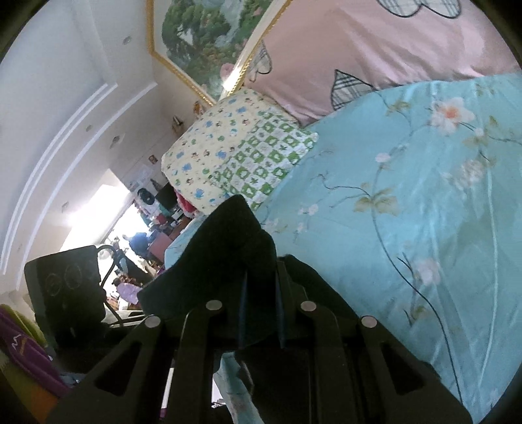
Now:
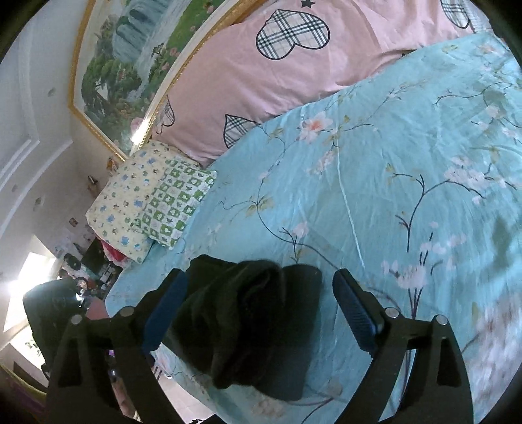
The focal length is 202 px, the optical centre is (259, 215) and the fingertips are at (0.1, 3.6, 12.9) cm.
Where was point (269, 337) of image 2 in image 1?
out of view
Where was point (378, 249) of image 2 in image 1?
out of view
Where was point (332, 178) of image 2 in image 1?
[482, 208]
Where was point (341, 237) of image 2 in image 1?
[477, 325]
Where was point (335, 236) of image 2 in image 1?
[470, 317]
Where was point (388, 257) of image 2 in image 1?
out of view
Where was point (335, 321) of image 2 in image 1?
out of view
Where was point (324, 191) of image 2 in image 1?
[469, 224]
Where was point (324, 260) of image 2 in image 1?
[447, 349]
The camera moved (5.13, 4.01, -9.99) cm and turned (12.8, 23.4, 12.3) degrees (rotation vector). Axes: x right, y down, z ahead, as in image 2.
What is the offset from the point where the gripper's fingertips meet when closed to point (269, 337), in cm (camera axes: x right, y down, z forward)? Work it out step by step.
In image 1: out of view, so can't triangulate
Estimated depth: about 13.1 cm
Right of the camera: about 0.7 cm
Down from the camera: about 9.2 cm
Offset = (right, down, depth) - fingertips = (0.7, 9.2, 13.1) - (0.1, 3.6, 12.9) = (0.6, 5.6, 0.2) cm
Would closing now pinch that exact spot? no
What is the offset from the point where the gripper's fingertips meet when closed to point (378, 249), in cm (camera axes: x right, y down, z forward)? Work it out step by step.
In image 1: out of view, so can't triangulate
Estimated depth: about 15.7 cm
Right of the camera: about 10.7 cm
Down from the camera: about 3.1 cm
Offset = (right, down, depth) - fingertips = (10.7, 3.1, 15.7) - (0.1, 3.6, 12.9) = (10.6, -0.5, 2.8) cm
Would closing now pinch that exact spot? no
